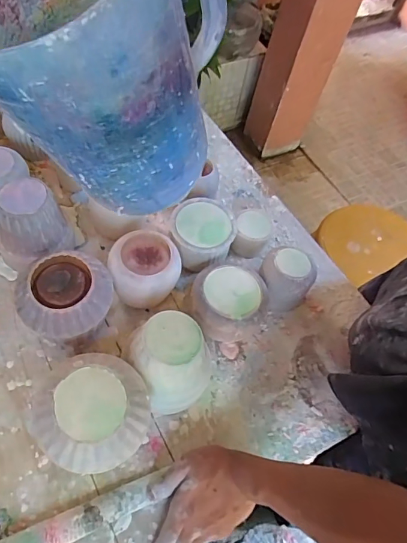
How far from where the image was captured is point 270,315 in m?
0.651

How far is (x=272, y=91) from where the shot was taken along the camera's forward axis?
1664 mm

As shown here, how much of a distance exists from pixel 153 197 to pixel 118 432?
246 millimetres

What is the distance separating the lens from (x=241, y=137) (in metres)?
1.907

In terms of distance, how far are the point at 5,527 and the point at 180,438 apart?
8.91 inches

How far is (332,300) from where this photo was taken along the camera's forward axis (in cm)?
68.8

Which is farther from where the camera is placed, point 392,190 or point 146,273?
point 392,190

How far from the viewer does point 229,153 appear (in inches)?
32.74

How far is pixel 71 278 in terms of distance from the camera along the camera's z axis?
522 mm

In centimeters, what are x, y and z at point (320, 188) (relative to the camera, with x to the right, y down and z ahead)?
(46.8, -35.1, 184.7)

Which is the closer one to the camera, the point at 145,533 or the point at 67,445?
the point at 67,445

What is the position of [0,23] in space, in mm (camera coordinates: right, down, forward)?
(-160, -193, 303)

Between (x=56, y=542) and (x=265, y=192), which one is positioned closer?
(x=56, y=542)

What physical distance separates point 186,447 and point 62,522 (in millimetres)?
169

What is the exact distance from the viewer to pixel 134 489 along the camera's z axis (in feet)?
1.607

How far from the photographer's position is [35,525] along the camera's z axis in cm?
44.9

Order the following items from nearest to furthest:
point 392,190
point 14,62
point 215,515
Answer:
point 14,62 → point 215,515 → point 392,190

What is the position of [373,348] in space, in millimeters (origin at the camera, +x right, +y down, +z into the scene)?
(192, 90, 528)

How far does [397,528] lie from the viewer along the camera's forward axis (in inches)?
12.57

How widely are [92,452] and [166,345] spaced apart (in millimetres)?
137

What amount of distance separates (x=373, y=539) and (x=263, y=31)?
178.8 cm

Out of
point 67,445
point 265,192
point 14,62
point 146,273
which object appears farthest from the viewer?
point 265,192

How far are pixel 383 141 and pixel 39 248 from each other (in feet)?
6.180
